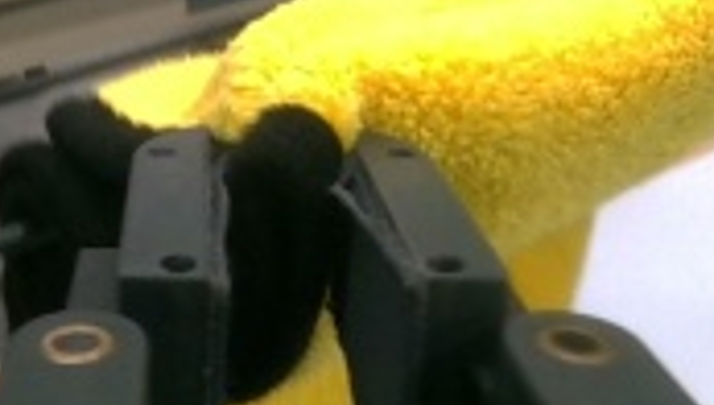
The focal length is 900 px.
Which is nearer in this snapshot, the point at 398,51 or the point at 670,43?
the point at 398,51

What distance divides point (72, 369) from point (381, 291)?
1.17 inches

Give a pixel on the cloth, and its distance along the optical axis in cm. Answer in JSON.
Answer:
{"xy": [278, 233], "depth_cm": 9.4}

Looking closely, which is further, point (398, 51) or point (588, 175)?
point (588, 175)

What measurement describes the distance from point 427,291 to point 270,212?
0.079ft

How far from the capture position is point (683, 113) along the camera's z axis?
0.502 ft

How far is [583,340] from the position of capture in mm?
74

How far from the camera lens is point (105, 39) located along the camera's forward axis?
1.50m

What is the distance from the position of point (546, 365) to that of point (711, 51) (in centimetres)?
9.5

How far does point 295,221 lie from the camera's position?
0.09 metres

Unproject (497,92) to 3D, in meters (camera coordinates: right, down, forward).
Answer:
(0.018, -0.014, 0.123)

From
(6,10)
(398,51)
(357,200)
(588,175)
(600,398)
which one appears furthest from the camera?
(6,10)

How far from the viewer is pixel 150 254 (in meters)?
0.07

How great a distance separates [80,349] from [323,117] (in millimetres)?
43

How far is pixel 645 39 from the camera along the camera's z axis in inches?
5.66

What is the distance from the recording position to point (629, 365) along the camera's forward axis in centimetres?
7.0

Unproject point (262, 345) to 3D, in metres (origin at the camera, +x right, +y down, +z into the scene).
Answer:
(-0.010, 0.015, 0.095)

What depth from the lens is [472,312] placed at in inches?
3.02
